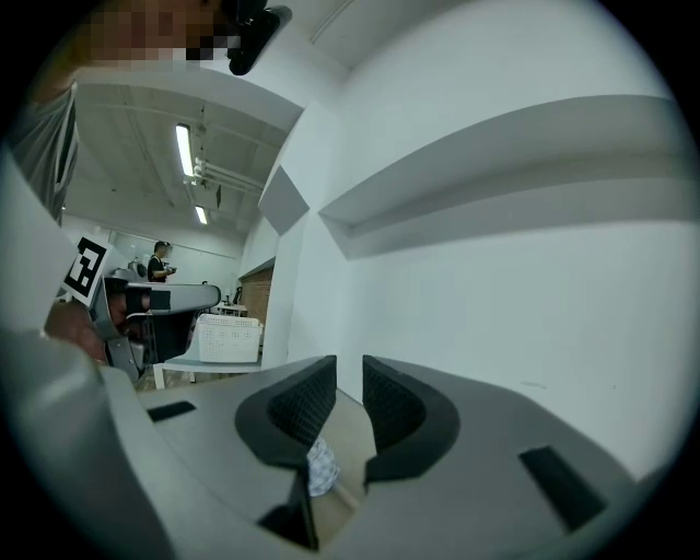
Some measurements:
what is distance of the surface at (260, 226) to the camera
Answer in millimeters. 2192 mm.
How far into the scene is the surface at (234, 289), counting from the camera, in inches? 187.0 in.
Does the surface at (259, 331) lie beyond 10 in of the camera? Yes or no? Yes.
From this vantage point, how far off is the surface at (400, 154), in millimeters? 302 mm.
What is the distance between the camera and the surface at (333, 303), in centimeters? 59.9 cm.
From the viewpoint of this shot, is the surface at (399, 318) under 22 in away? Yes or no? Yes.
